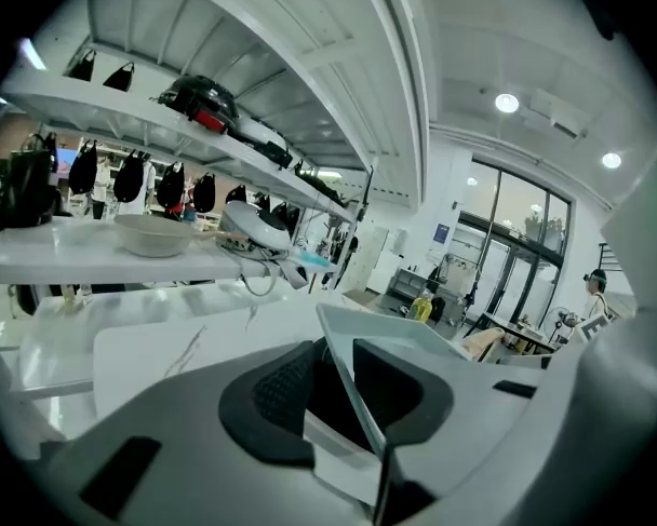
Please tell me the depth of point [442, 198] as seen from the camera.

132.6 in

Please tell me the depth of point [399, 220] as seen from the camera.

150.7 in

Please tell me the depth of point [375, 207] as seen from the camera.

160.2 in

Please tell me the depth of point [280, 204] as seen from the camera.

52.3 in

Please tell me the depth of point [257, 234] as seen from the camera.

27.3 in

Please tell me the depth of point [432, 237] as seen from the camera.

137.6 in

